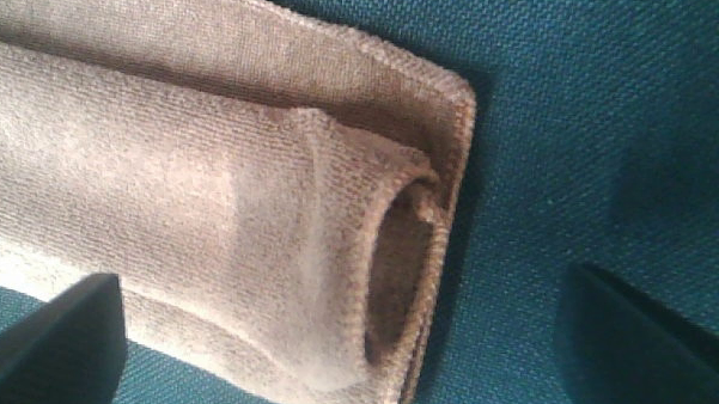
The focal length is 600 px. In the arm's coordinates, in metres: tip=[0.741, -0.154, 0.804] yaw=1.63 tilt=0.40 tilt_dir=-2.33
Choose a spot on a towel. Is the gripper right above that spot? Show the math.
Towel: pixel (194, 189)
Where the gripper would land: (340, 309)
Error right in the image ≈ -0.039 m
Error up in the image ≈ 0.022 m
Image right, in the arm's axes = (cos(yaw), sin(yaw)) = (cos(1.63), sin(1.63)) = (-0.059, 0.998)
Image up, in the arm's axes = (-sin(yaw), cos(yaw)) = (-0.998, -0.059)
Move = error right * image right + error up * image up = -0.039 * (-0.059, 0.998) + 0.022 * (-0.998, -0.059) = (-0.020, -0.040) m
New position = tip + move = (0.741, -0.154) + (-0.020, -0.040) = (0.721, -0.194) m
Length of the move = sqrt((-0.020)^2 + (-0.040)^2) = 0.045 m
Lined up (within 0.02 m)? 0.045 >= 0.02, so no
